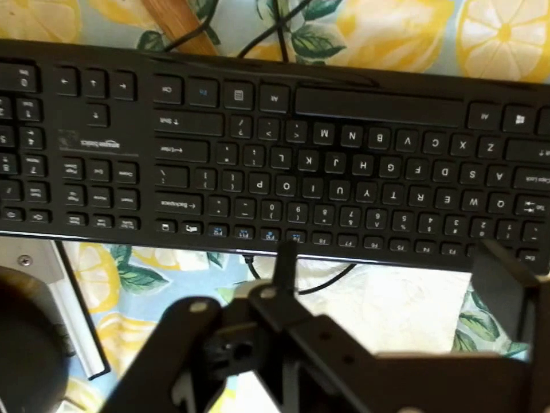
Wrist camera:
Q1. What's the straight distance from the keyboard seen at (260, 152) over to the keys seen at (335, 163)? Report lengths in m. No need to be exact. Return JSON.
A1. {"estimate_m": 0.05}

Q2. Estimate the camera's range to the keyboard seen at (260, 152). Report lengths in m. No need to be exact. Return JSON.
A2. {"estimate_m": 0.29}

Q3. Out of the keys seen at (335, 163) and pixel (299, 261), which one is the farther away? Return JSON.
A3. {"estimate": "pixel (299, 261)"}

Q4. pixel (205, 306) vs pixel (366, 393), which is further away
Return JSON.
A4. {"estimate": "pixel (205, 306)"}

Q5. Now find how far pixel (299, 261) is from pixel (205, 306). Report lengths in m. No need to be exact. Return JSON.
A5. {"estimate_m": 0.22}

